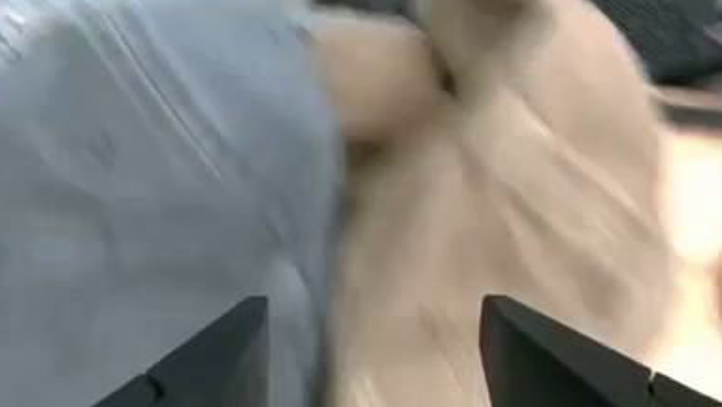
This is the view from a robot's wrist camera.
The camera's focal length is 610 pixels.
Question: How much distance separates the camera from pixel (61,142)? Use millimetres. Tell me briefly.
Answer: Roughly 176 millimetres from the viewpoint.

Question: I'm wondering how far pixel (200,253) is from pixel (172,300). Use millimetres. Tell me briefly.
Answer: 16 millimetres

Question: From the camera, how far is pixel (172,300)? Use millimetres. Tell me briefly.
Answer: Estimated at 175 millimetres.

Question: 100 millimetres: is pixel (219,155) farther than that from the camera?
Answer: Yes

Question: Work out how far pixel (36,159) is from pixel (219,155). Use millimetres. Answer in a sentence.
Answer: My estimate is 56 millimetres.

